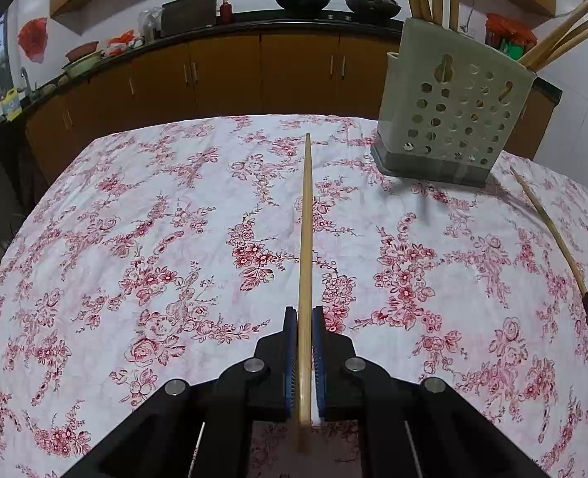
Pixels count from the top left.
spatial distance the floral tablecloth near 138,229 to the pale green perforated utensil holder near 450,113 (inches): 11
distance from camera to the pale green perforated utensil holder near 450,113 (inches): 7
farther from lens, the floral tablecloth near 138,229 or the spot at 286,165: spot at 286,165
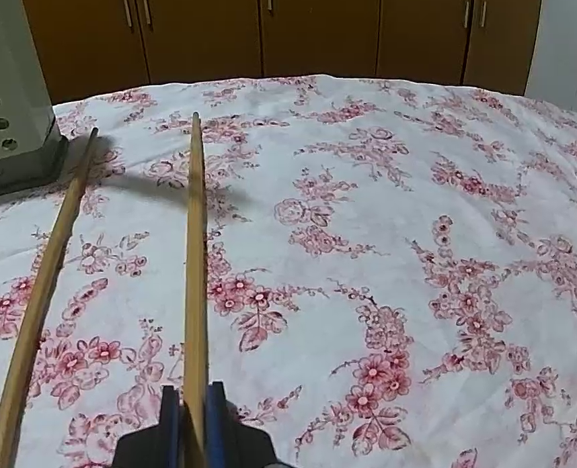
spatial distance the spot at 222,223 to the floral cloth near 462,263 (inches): 5
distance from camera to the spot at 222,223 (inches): 8
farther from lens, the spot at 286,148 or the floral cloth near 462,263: spot at 286,148
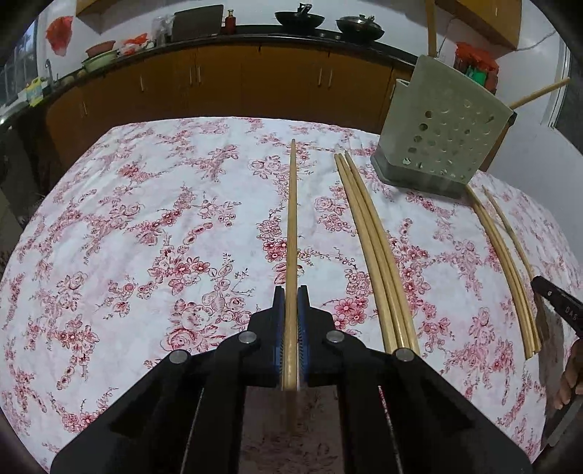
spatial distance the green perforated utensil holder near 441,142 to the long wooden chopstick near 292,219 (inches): 7
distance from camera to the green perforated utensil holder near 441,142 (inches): 7
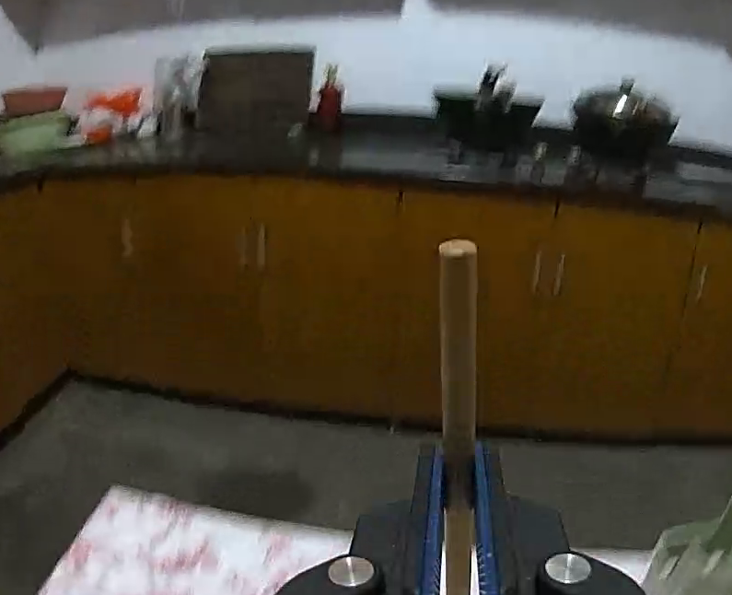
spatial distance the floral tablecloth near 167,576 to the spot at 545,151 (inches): 57
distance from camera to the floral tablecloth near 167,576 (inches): 15
